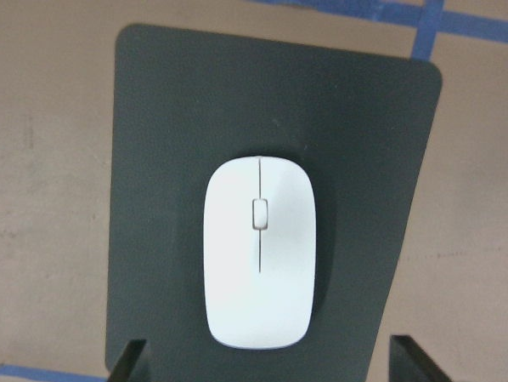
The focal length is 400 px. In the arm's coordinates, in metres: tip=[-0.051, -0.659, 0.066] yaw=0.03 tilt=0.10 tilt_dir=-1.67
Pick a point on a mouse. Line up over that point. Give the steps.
Mouse: pixel (259, 203)
Spot straight below the gripper: (261, 295)
Error right in the picture ≈ 0.000 m
Error up in the picture ≈ 0.048 m
Picture right, in the arm's axes = (cos(yaw), sin(yaw)) = (cos(0.03), sin(0.03)) = (1.000, 0.030)
Picture up, in the arm's axes = (-sin(yaw), cos(yaw)) = (-0.030, 1.000)
Move = error right · picture right + error up · picture up = 0.000 · (1.000, 0.030) + 0.048 · (-0.030, 1.000) = (-0.001, 0.048) m
Target = tip + move = (-0.051, -0.659) + (-0.001, 0.048) = (-0.052, -0.611) m
Length of the move = √((-0.001)² + 0.048²) = 0.048 m
Lined up already (within 0.02 m)? 0.048 ≥ 0.02, so no
